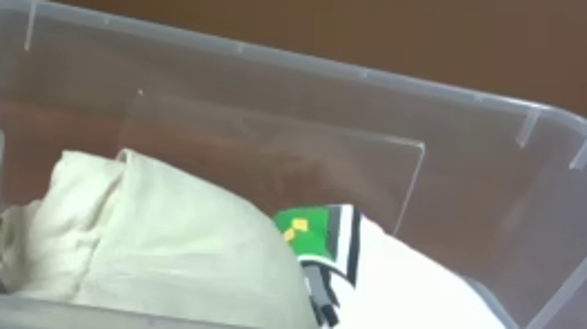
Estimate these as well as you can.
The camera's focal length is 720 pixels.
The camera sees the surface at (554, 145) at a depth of 52 centimetres.
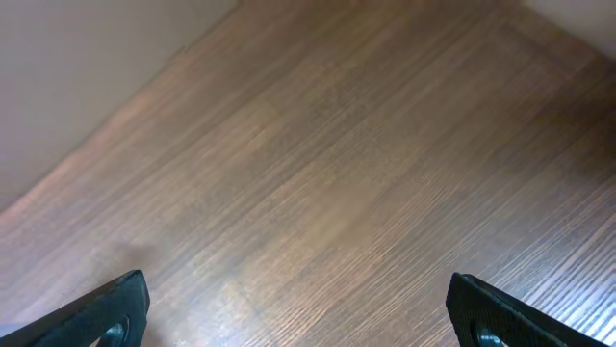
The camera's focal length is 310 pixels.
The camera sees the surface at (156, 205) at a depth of 40 centimetres.
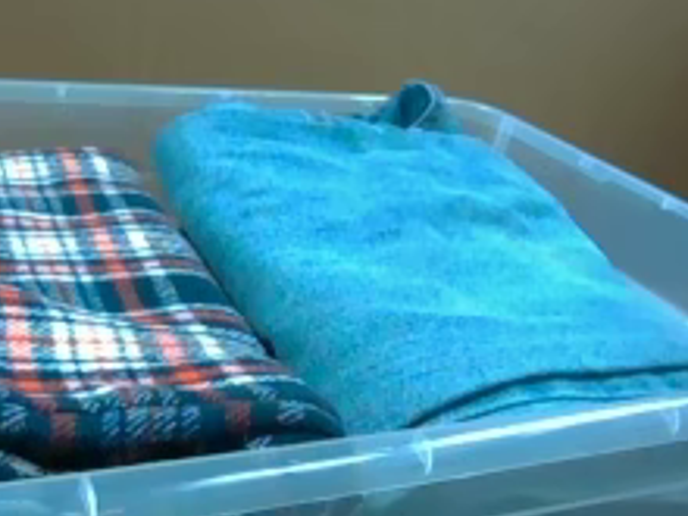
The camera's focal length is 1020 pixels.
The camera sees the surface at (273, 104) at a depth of 48 centimetres.
